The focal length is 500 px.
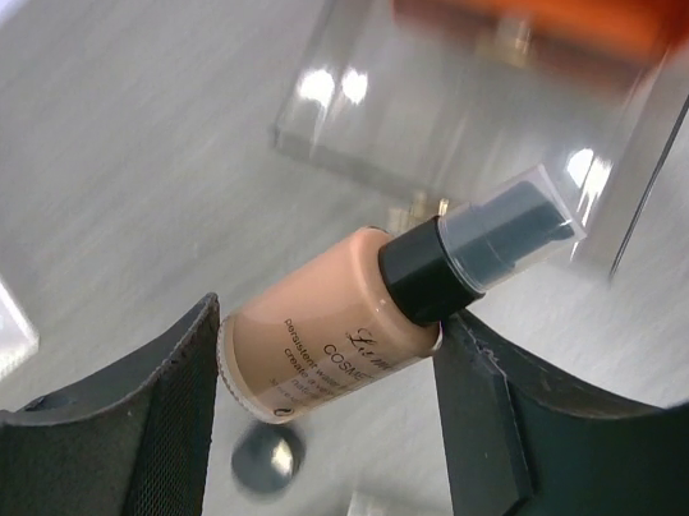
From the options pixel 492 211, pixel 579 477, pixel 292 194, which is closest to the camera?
pixel 579 477

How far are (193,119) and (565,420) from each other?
373mm

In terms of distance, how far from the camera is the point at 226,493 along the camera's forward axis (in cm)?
38.0

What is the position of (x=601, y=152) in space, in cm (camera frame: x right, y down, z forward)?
(17.2, -7.0, 33.1)

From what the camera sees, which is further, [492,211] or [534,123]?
[534,123]

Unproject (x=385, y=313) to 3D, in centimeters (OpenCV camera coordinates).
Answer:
(1.0, 1.3, 11.9)

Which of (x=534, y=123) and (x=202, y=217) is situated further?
(x=202, y=217)

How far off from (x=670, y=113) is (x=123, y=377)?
0.364 m

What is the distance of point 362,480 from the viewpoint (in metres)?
0.362

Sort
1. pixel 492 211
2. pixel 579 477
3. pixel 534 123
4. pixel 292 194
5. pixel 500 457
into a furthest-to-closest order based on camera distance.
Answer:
pixel 292 194 → pixel 534 123 → pixel 492 211 → pixel 500 457 → pixel 579 477

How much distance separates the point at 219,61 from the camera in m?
0.379

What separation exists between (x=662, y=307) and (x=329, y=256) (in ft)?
0.951

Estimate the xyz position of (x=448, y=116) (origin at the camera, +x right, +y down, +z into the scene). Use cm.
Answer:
(7.2, -9.9, 34.9)

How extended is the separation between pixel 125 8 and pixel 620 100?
14.84 inches

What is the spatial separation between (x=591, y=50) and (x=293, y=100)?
19.9 centimetres

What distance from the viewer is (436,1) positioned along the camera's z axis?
314mm

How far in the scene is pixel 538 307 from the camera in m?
0.339

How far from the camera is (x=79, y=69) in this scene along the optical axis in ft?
1.317

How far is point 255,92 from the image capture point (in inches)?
14.72

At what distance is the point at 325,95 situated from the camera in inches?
14.35

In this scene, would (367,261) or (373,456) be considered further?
(373,456)

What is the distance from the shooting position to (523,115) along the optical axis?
33.9cm

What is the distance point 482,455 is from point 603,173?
0.288m
